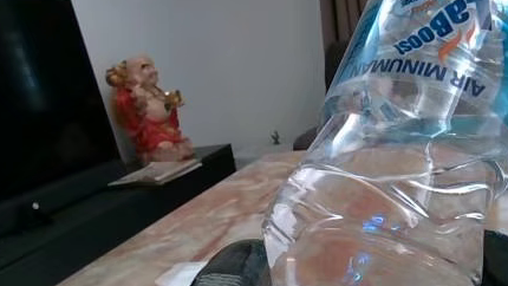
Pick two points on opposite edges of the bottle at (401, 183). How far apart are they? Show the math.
Real size ≈ 4.0 cm
Opposite edges: (309, 149), (484, 214)
Size in the image = √((484 − 309)² + (214 − 149)²) = 187 px
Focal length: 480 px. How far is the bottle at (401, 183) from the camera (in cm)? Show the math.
Depth = focal length × real size / size in the image = 480 × 4.0 / 187 = 10.3 cm
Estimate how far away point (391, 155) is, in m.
0.096
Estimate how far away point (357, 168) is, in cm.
9.7
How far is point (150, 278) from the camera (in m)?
0.524
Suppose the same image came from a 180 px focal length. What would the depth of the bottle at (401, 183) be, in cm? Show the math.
Depth = focal length × real size / size in the image = 180 × 4.0 / 187 = 3.9 cm
